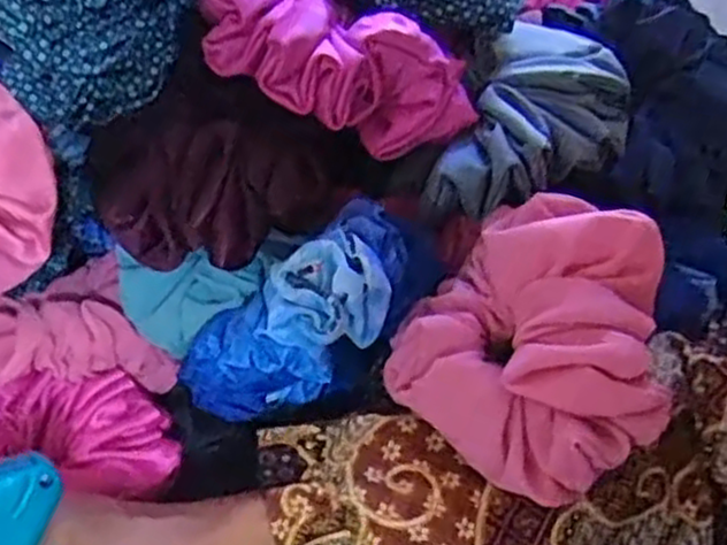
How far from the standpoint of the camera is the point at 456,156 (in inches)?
14.73

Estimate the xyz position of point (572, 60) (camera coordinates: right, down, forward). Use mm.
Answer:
(98, -99, 398)

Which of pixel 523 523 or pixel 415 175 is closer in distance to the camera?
pixel 523 523

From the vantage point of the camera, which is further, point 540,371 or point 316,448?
point 316,448

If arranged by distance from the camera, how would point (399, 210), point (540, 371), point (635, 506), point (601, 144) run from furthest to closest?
point (399, 210)
point (601, 144)
point (635, 506)
point (540, 371)

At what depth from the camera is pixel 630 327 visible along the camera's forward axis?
31.7cm

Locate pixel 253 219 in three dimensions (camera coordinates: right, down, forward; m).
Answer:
(-0.048, -0.023, 0.367)

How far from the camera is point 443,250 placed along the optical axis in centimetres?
39.9

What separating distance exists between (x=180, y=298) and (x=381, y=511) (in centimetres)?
13.2

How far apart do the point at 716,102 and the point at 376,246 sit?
0.23 m

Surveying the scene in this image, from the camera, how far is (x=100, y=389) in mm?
396

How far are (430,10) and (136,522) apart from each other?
25.7 cm

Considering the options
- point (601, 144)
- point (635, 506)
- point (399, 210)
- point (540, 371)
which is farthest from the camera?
point (399, 210)

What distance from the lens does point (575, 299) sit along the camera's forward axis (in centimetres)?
32.1

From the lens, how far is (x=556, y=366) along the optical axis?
31.1cm

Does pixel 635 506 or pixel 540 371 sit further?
pixel 635 506

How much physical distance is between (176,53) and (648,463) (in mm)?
265

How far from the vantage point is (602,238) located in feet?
1.07

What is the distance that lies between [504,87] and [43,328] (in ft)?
0.79

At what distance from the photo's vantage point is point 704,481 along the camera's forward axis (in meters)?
0.35

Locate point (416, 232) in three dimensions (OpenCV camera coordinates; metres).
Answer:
(0.025, -0.019, 0.401)

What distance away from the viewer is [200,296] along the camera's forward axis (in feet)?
1.25

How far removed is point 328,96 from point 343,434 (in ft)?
0.47
